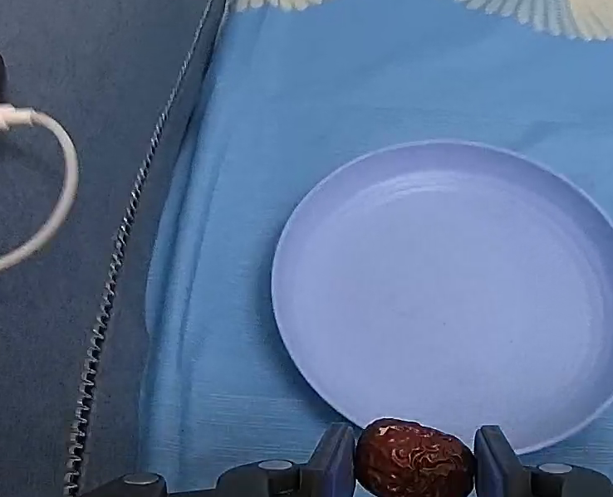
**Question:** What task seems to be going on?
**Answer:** Moving a dried fruit, probably onto a plate.

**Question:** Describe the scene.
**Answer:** A dark gripper holds a wrinkled, dark red dried fruit that looks like a date at the near edge of an empty, round, pale purple-blue plate. The plate sits on a blue cloth with a cream pattern at the far edge. To the left is a dark grey surface with a white cable and a thin twisted cord or trim running along the cloth.

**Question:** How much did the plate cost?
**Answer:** Can't tell from the photo.

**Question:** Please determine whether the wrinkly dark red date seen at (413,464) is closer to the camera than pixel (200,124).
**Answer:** yes

